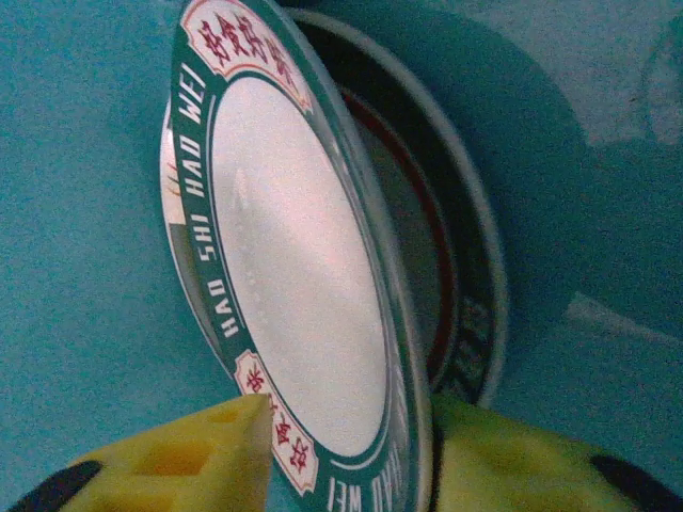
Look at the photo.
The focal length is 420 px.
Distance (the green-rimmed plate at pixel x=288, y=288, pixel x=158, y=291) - 10.6 centimetres.
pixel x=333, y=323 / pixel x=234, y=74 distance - 8.0 centimetres.
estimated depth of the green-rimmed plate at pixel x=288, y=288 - 14.8 centimetres.
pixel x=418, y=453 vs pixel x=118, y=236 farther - Pixel x=118, y=236.
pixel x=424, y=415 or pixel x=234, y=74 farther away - Pixel x=234, y=74.
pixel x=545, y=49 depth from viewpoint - 9.7 centimetres.
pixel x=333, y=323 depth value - 13.3 centimetres.
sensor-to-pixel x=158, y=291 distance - 22.1 centimetres.
